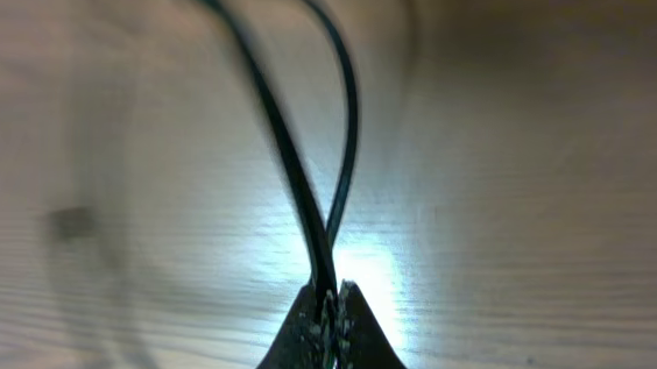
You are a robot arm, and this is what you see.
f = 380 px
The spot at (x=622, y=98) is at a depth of 6 inches.
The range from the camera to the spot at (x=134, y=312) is 10 inches.
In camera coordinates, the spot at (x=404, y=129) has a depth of 7 inches.
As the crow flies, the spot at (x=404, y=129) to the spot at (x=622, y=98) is 4 inches.
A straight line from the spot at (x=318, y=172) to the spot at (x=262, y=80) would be 2 inches long.
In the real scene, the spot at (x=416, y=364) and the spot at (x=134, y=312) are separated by 7 inches, point to point.
